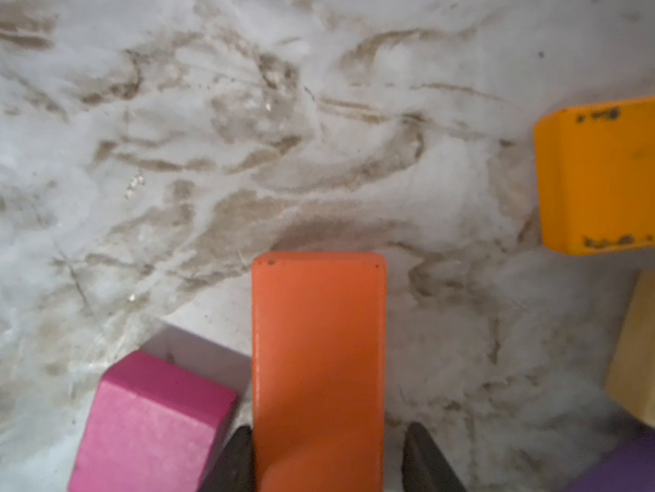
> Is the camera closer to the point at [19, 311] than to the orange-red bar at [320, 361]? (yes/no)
no
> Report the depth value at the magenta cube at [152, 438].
9.1 cm
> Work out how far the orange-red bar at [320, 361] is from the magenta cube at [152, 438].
4.3 cm
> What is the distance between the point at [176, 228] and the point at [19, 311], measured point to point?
5.0 cm
